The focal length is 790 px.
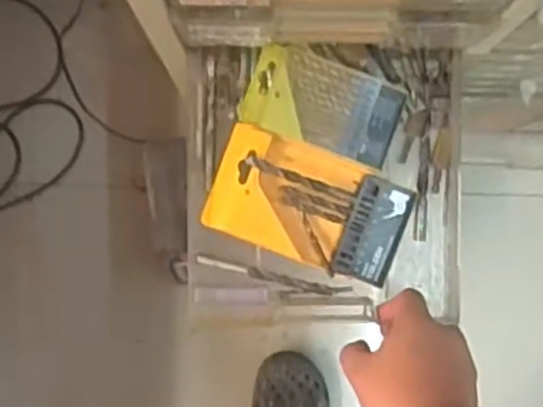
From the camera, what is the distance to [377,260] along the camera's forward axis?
2.270 ft

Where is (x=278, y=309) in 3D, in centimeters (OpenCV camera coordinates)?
(0.6, 9.3, 69.1)

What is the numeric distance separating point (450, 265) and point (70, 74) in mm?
796

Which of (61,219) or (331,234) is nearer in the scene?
(331,234)

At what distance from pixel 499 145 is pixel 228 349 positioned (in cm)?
52.8

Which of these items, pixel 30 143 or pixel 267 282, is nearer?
pixel 267 282

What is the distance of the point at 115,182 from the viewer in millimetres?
1286

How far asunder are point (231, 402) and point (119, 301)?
0.242m

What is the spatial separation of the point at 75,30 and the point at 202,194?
0.680m

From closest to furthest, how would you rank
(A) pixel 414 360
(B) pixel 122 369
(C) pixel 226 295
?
(A) pixel 414 360 → (C) pixel 226 295 → (B) pixel 122 369

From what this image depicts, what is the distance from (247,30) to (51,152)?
76.4 cm

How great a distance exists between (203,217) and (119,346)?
2.086 ft

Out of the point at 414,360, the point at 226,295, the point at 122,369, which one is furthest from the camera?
the point at 122,369

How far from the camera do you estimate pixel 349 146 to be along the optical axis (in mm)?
690

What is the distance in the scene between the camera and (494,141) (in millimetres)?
1173

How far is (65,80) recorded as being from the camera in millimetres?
1296

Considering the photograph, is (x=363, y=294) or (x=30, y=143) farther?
(x=30, y=143)

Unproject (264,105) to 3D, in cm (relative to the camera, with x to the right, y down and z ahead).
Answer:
(-0.6, -8.4, 69.7)

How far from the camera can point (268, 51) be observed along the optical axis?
697 mm

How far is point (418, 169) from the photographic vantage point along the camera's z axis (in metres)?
0.702

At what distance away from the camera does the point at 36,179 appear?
1289 mm

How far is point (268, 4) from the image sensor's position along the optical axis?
1.812ft

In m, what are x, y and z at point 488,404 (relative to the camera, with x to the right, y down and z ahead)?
(0.381, 0.354, 1.363)
